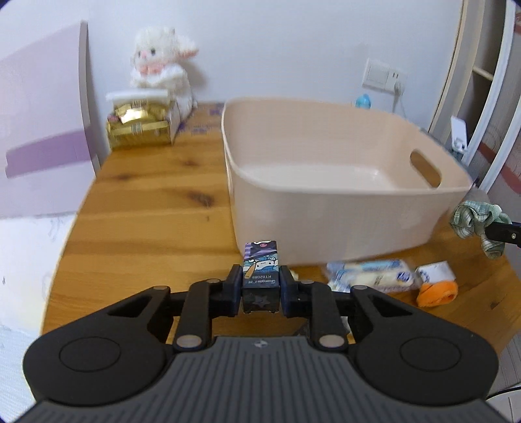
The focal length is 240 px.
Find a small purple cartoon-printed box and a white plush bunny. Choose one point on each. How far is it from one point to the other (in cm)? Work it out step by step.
Small purple cartoon-printed box: pixel (261, 287), depth ≈ 11.7 cm
White plush bunny: pixel (160, 47), depth ≈ 39.3 cm
Offset in the image plane ≈ 44.2 cm
Depth offset = 39.3 − 11.7 = 27.6 cm
Total distance = √(offset in the image plane² + depth offset²) = √(44.2² + 27.6²) = 52.1 cm
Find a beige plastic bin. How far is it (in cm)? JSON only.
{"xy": [330, 181], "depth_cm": 37.6}
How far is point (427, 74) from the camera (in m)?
0.61
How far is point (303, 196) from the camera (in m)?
0.17
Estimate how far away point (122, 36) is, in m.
0.41
